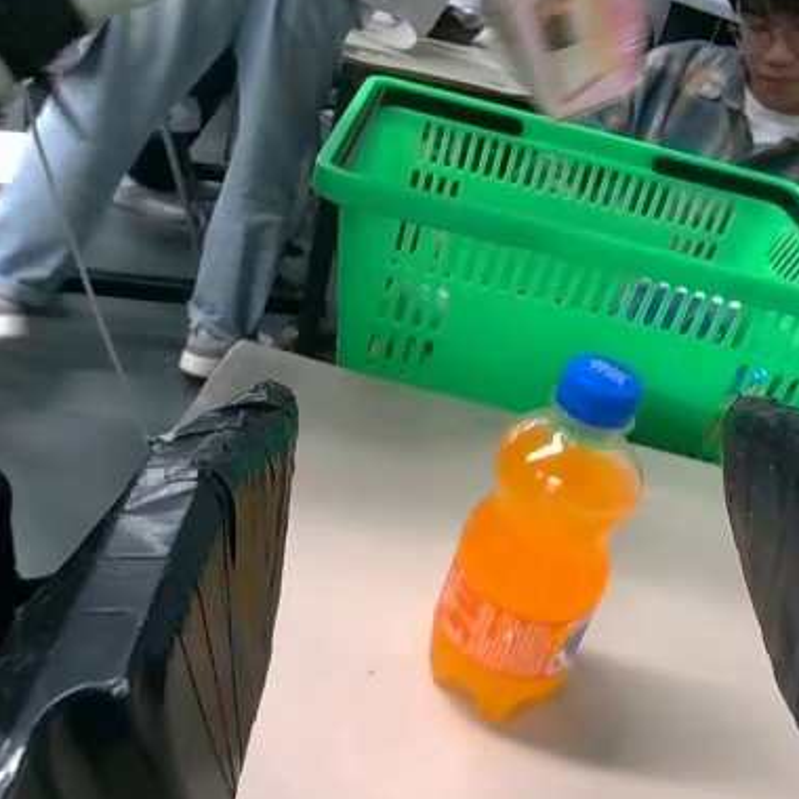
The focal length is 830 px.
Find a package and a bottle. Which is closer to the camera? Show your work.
Package: pixel (188, 591), depth ≈ 6.3 cm
Bottle: pixel (528, 577), depth ≈ 30.0 cm
Depths: 6.3 < 30.0
Closer: package
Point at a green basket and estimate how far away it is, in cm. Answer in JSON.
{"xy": [514, 244], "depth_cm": 51.8}
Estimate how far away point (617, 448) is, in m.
0.302
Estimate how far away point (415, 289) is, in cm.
55.5
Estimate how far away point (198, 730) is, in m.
0.065
